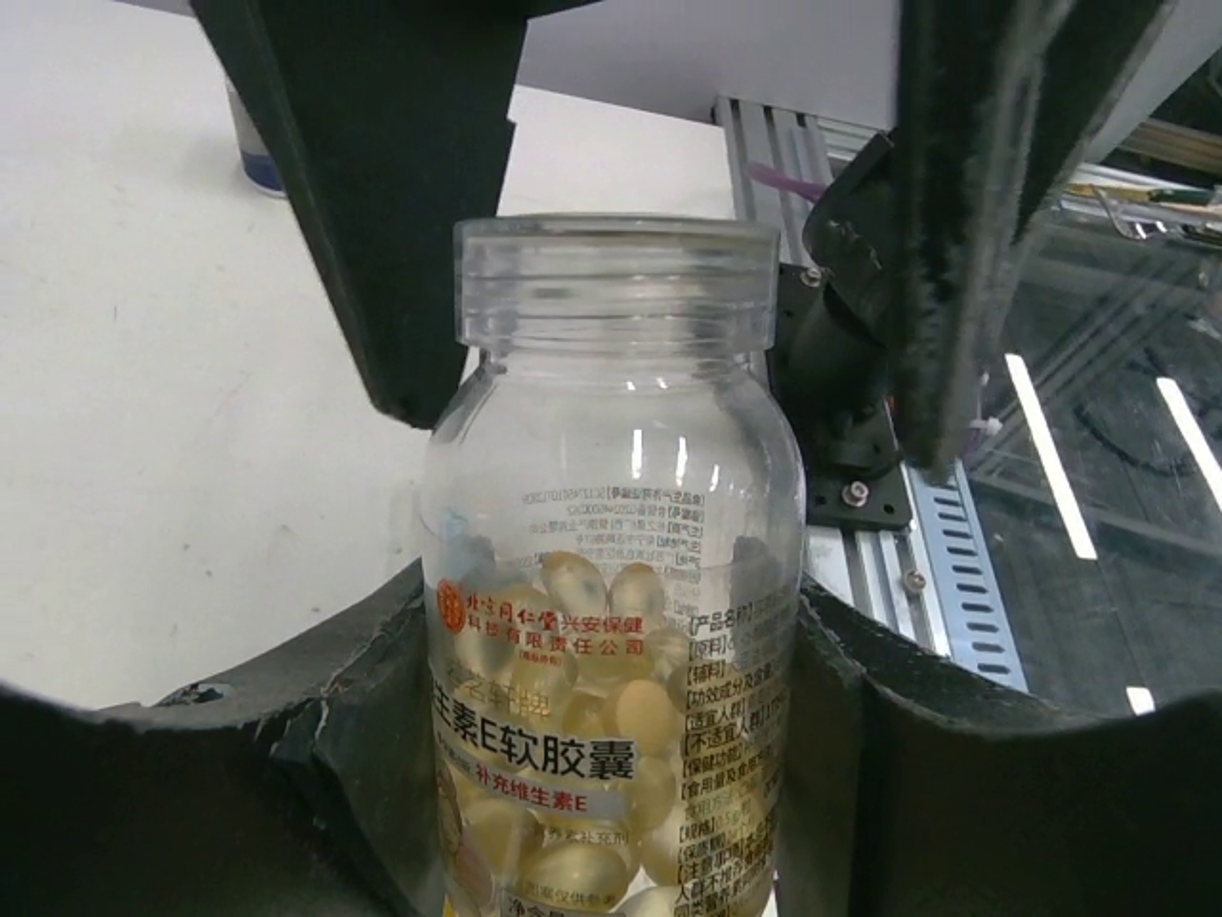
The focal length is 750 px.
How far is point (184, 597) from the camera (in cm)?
30.7
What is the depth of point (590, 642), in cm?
8.1
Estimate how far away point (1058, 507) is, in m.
0.44
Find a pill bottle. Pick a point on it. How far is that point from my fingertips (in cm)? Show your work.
Where the fingertips would meet: at (612, 557), depth ≈ 14.9 cm
Pill bottle: at (613, 482), depth ≈ 8.1 cm
Ahead = object depth - fingertip depth = 8.1 - 14.9 = -6.8 cm
Right of the fingertips ≈ 0.0 cm
Down from the fingertips ≈ -1.6 cm
Total distance = √(ahead² + right² + down²) = √((-6.8)² + 0.0² + (-1.6)²) = 7.0 cm
